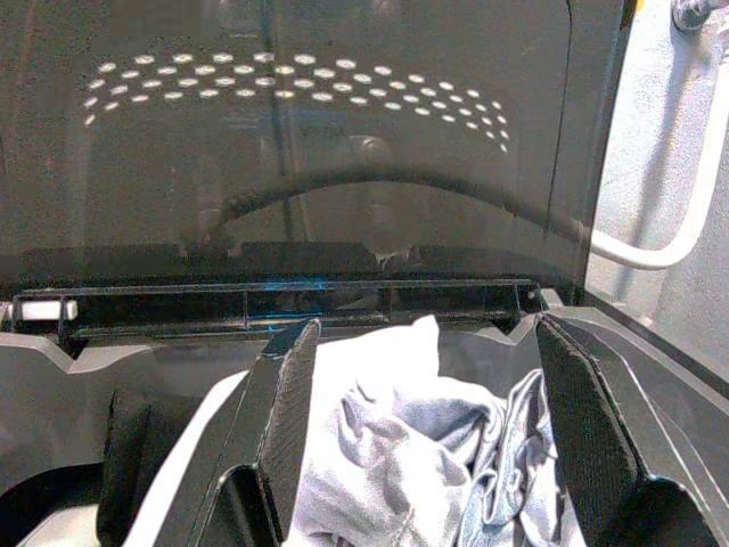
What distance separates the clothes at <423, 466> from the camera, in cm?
20.4

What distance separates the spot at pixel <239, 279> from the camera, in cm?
33.2

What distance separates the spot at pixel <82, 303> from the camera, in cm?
30.2

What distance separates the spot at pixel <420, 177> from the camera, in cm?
34.3

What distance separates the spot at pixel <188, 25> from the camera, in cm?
27.1

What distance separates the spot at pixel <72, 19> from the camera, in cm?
25.7

